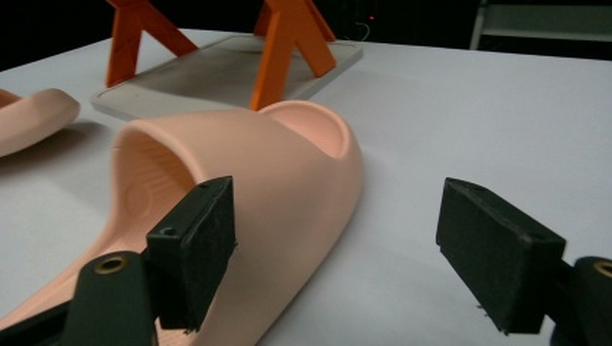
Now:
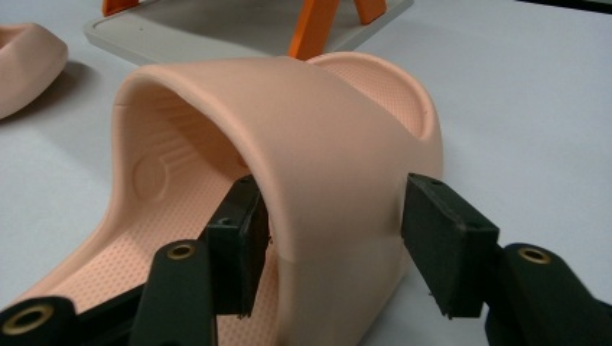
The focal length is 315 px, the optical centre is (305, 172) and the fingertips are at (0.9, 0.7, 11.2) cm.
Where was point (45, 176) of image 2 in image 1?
[57, 214]
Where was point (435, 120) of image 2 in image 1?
[352, 144]
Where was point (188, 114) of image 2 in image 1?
[165, 153]
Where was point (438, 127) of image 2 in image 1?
[356, 149]
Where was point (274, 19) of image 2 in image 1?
[246, 79]
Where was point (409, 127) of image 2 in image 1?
[328, 151]
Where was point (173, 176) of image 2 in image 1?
[156, 198]
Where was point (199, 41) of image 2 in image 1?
[182, 101]
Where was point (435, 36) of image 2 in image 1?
[378, 82]
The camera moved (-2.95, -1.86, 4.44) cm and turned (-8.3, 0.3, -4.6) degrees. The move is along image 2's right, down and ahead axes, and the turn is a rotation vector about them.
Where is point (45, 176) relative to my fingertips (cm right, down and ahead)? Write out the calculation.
Same point in image 1: (57, 214)
Lens distortion: small
Corrected for the turn = (57, 214) rotated by (8.3, -0.3, 4.6) degrees = (55, 148)
Disparity in y = 148 - 176 = -28 px
Pixels from centre = 148 - 172 = -24 px
Depth = (focal length × move down - pixels from centre × move ahead) / disparity = (315 × (-1.86) - (-24) × 4.44) / (-28) = (-585.9 - (-106.56)) / (-28) = -479.34 / (-28) = 17.1 cm
Right of the camera ≈ -14.3 cm
Down from the camera ≈ 0.2 cm
From the fingertips = (right, down, depth) - fingertips = (-14.3, 0.2, 17.1) - (0.9, 0.7, 11.2) = (-15.2, -0.5, 5.9) cm
Would the fingertips close on that exact spot? no
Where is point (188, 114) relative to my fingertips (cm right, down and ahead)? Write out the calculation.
Same point in image 1: (165, 153)
Lens distortion: small
Corrected for the turn = (165, 153) rotated by (8.3, -0.3, 4.6) degrees = (164, 95)
Disparity in x = 164 - 188 = -24 px
Pixels from centre = 164 - 305 = -141 px
Depth = (focal length × move right - pixels from centre × move ahead) / disparity = (315 × (-2.95) - (-141) × 4.44) / (-24) = (-929.25 - (-626.04)) / (-24) = -303.21 / (-24) = 12.6 cm
Right of the camera = (x - centre x) × depth / focal length = (188 - 305) × 12.6 / 315 = -4.7 cm
Down from the camera = (y - centre y) × depth / focal length = (114 - 172) × 12.6 / 315 = -2.3 cm
From the fingertips = (right, down, depth) - fingertips = (-4.7, -2.3, 12.6) - (0.9, 0.7, 11.2) = (-5.6, -3.0, 1.4) cm
Would the fingertips close on that exact spot? no
